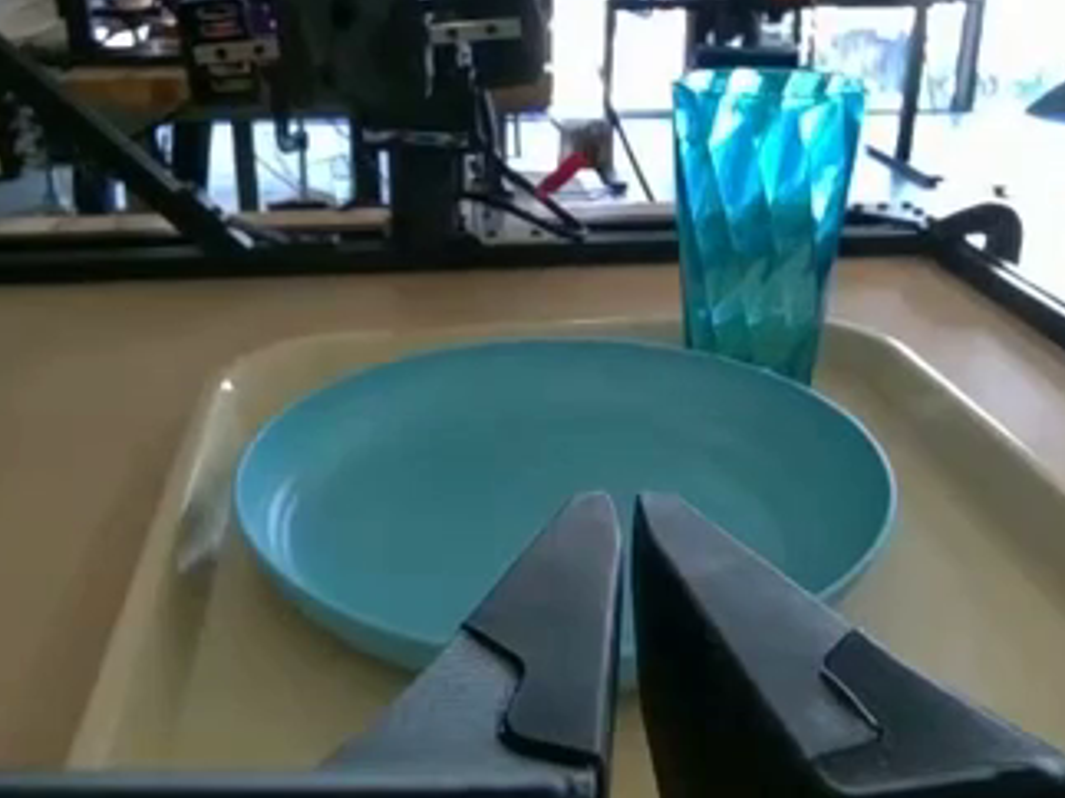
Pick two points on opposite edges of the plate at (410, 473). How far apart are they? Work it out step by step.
Physical span: about 25.0 cm
Opposite edges: (248, 539), (865, 435)
Apparent span = sqrt((865 - 248)^2 + (539 - 435)^2) = 626 px
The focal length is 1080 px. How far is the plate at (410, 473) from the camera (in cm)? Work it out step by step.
Distance = focal length * physical span / apparent span = 1080 * 25.0 / 626 = 43.1 cm
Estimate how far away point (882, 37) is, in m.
5.048
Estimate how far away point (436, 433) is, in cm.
50.4
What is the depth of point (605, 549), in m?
0.092
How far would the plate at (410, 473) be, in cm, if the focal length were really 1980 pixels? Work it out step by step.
Distance = focal length * physical span / apparent span = 1980 * 25.0 / 626 = 79.1 cm
